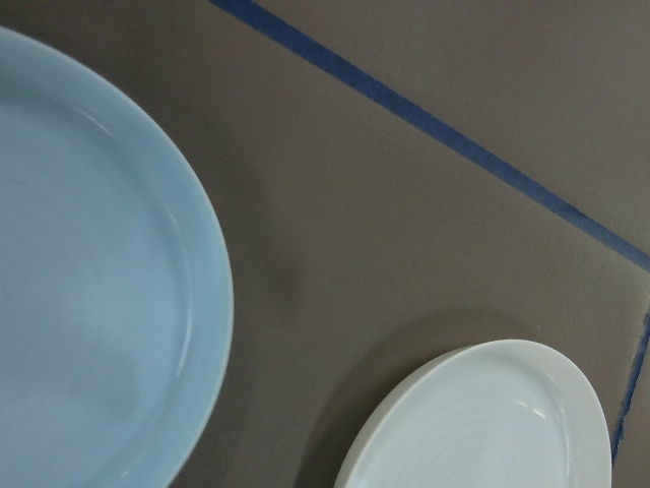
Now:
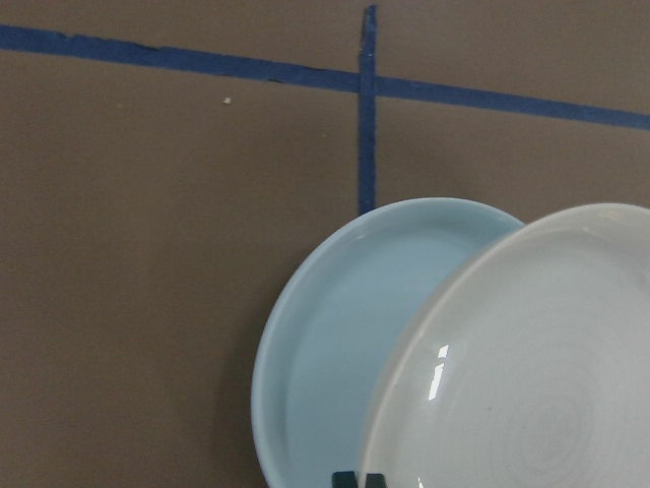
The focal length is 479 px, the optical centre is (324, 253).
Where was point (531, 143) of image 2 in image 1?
[254, 60]
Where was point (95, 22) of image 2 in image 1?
out of view
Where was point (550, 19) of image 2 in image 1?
out of view
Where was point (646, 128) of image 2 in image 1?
[435, 131]
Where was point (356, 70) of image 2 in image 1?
out of view
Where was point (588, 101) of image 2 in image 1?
[363, 56]
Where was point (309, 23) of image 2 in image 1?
out of view
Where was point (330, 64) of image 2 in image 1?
out of view
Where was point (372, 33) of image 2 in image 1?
out of view
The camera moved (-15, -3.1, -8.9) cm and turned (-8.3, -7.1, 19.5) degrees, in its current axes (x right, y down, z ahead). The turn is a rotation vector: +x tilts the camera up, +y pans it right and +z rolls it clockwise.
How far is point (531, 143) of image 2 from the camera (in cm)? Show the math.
Same point in image 1: (254, 60)
Lens distortion: small
With the camera's turn undone = (254, 60) rotated by (8.3, 7.1, -19.5) degrees = (235, 7)
Disparity in x = 235 - 531 = -296 px
Pixels from centre = 235 - 324 = -89 px
Depth = (focal length * move right - pixels from centre * move ahead) / disparity = (479 * (-15) - (-89) * (-8.9)) / (-296) = (-7185 - 792.1) / (-296) = -7977.1 / (-296) = 26.9 cm
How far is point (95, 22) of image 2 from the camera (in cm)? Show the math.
Same point in image 1: out of view, so can't triangulate
Estimated depth ~ 19.6 cm
